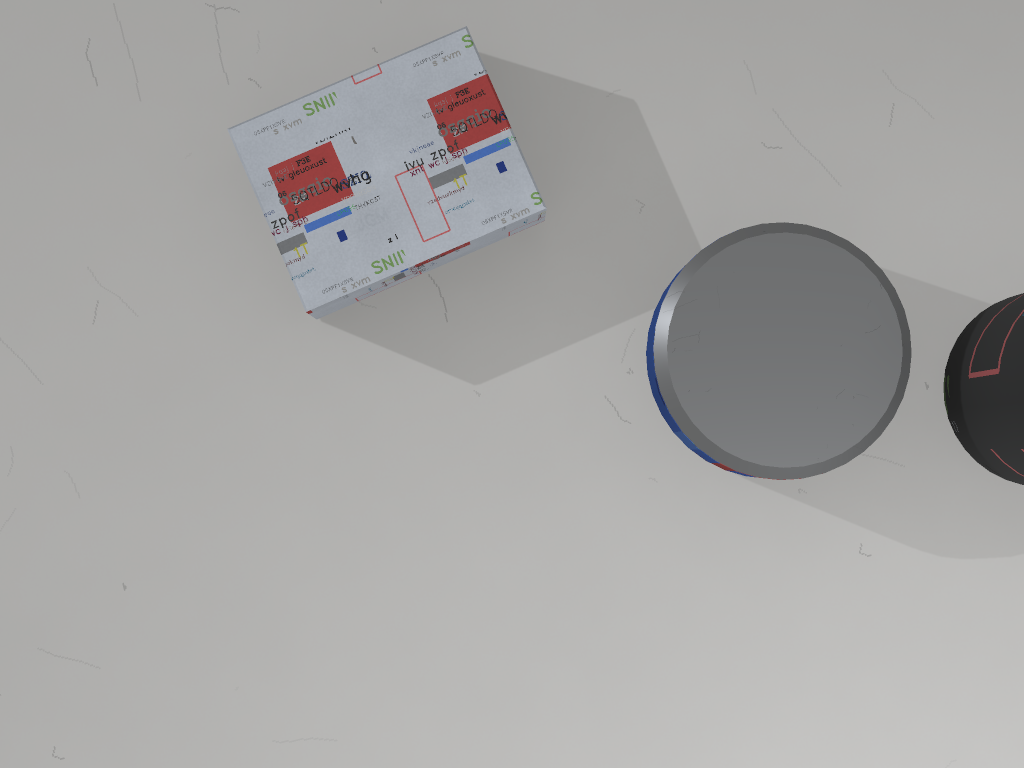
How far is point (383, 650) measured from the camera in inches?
20.29

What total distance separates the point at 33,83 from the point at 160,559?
174 millimetres

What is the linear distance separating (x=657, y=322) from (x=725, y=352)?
24 mm

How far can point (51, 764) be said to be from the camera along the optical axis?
513 mm

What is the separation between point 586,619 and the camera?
516 millimetres

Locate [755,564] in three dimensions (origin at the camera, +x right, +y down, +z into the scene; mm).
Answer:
(85, 63, 517)

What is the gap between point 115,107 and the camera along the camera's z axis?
52.4 cm

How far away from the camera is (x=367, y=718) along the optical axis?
1.687ft

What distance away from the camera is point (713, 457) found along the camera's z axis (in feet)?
1.597

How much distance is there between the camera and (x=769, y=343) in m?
0.485

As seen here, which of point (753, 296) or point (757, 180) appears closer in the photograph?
point (753, 296)

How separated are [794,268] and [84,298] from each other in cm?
24.5

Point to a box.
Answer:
(388, 173)

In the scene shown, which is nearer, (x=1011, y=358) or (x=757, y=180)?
(x=1011, y=358)

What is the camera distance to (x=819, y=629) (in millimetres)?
516

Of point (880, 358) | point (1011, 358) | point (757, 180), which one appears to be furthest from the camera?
point (757, 180)

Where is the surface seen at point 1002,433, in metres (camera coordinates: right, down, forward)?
(0.153, 0.015, 0.463)

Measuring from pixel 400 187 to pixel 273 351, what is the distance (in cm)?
7.6
